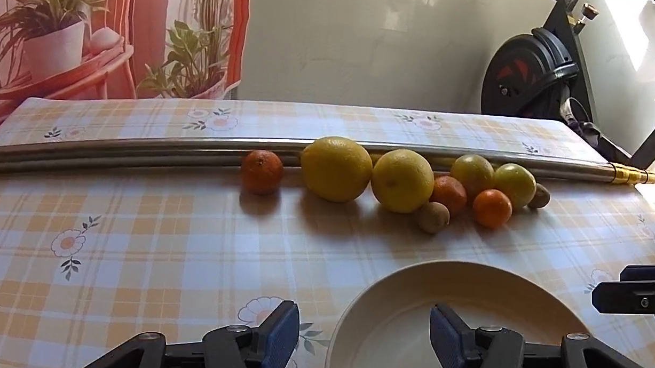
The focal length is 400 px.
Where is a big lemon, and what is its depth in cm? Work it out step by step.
Position in the image: (336, 165)
Opposite edges: (303, 151), (367, 185)
Span in the image = √((367 - 303)² + (185 - 151)²) = 72 px
True span ≈ 6.1 cm
Distance from the camera = focal length × true span / span in the image = 400 × 6.1 / 72 = 33.9 cm
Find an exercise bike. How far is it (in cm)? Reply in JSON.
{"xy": [537, 76], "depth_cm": 118.3}
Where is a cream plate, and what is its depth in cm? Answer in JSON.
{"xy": [380, 348], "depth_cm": 23.9}
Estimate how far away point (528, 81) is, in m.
1.234
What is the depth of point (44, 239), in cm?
24.6
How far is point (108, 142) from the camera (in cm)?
31.7
